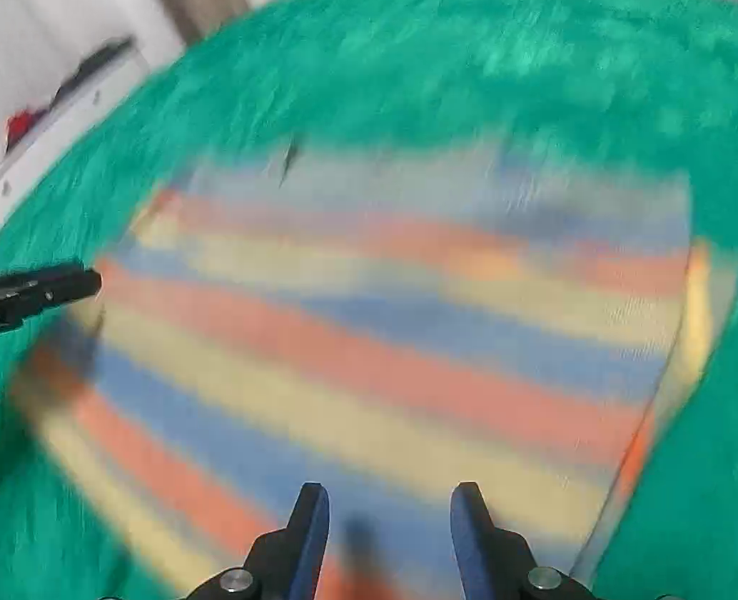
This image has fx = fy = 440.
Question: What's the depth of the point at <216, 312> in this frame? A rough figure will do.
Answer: ~22 cm

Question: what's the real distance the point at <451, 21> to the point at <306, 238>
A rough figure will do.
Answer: ~38 cm

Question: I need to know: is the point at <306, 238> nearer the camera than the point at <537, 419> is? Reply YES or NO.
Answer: NO

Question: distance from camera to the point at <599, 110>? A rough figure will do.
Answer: ~25 cm

